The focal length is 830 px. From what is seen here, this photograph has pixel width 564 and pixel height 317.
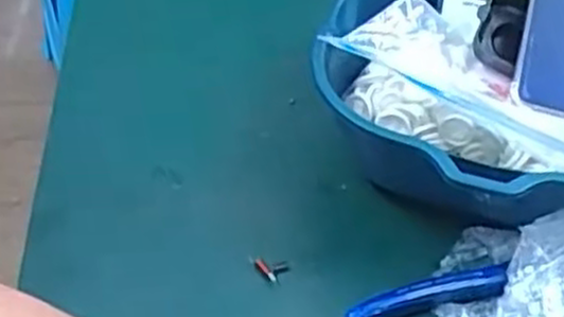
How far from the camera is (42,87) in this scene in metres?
1.60

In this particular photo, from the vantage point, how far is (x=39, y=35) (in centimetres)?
166.6

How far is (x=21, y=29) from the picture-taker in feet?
5.57

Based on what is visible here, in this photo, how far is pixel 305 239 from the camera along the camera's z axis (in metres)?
0.46

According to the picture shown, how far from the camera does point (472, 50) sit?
1.595ft

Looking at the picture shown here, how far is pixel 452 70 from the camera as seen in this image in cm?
48.3

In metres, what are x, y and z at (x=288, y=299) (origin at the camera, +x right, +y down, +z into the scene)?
(0.004, 0.070, 0.425)

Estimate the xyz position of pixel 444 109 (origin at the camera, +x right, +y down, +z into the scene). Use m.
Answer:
(0.087, -0.026, 0.439)

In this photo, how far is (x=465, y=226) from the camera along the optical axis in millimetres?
442

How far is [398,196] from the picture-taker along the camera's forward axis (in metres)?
0.46

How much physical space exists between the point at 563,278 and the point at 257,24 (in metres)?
0.41

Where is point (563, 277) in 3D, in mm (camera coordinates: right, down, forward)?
(132, 56, 384)

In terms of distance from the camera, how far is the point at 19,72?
5.309 ft
